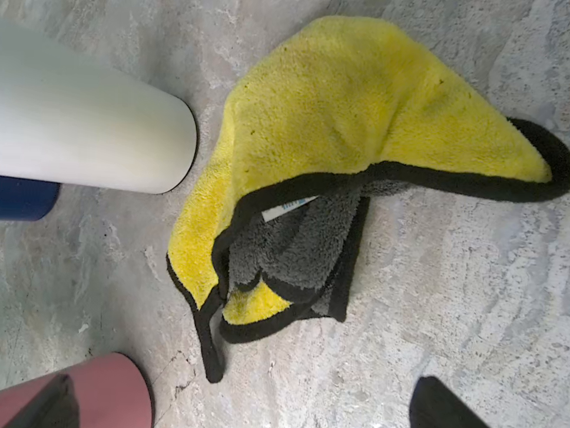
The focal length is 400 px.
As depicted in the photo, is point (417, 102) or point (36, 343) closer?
point (417, 102)

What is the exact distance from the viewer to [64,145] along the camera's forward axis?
172 mm

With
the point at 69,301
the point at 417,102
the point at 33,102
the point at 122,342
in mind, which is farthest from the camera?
the point at 69,301

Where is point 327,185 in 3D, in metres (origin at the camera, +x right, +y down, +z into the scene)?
(0.016, -0.011, 0.161)

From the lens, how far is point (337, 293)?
19.0 centimetres

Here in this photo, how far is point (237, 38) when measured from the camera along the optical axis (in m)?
0.249

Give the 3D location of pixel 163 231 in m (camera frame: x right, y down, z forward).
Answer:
(-0.083, 0.010, 0.266)

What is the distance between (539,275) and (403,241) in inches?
2.17

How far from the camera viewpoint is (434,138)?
17.4 centimetres

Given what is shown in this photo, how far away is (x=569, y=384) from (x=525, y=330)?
22mm

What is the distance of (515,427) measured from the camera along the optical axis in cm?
19.0

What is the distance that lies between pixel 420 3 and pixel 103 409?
0.902 feet

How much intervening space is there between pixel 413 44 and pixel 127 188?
0.564ft

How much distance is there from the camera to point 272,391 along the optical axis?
0.763 ft

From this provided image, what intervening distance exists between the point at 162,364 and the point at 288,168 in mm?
173

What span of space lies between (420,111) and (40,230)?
30.6 cm

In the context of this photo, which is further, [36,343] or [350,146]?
[36,343]

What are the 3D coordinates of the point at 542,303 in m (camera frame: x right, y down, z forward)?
(0.107, 0.034, 0.187)

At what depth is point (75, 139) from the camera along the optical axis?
175 millimetres

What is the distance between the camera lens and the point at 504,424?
19.2 centimetres

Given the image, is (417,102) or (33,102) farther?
(417,102)

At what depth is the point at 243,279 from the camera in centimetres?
18.5

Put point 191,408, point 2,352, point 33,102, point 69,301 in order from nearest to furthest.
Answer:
point 33,102 < point 191,408 < point 69,301 < point 2,352
